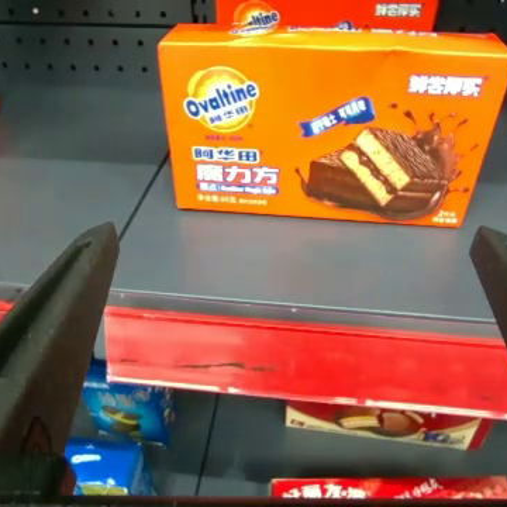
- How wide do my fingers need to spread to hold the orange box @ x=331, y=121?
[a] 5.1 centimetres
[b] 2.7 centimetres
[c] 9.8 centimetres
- [c] 9.8 centimetres
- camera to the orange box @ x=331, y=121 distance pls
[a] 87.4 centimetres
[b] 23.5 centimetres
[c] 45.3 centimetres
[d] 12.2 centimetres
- [b] 23.5 centimetres
